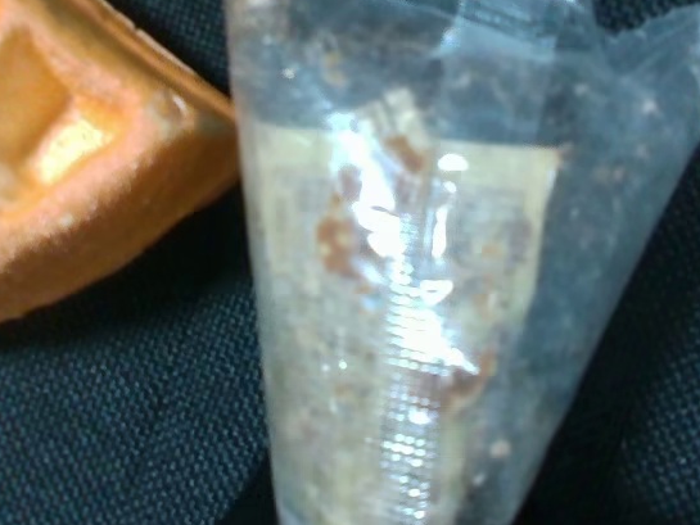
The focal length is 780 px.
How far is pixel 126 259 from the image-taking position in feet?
0.39

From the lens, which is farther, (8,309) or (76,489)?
(76,489)

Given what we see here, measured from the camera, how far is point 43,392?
0.468ft

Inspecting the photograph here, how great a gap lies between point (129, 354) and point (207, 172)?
45 millimetres

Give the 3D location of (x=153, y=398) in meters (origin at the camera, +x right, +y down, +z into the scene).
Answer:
(-0.035, 0.024, 0.141)

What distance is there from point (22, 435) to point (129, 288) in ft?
0.11

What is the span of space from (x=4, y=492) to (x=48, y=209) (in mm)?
69

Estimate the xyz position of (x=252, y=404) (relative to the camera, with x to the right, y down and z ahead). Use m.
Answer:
(-0.017, 0.025, 0.136)

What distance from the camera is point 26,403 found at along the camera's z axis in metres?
0.14

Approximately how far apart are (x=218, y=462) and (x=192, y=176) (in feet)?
0.18

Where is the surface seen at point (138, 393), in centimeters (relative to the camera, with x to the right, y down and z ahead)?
(-3.8, 2.3, 14.1)

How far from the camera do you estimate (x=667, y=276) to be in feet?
0.40

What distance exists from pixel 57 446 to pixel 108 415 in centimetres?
1.1

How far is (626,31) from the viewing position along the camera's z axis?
11.9 centimetres

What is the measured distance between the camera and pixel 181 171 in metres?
0.11

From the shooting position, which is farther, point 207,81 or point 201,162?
point 207,81

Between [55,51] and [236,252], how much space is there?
4.5 centimetres

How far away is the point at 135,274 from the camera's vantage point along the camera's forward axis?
138 mm

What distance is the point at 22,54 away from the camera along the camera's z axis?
4.13 inches

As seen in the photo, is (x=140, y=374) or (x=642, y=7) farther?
(x=140, y=374)

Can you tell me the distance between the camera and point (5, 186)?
108mm
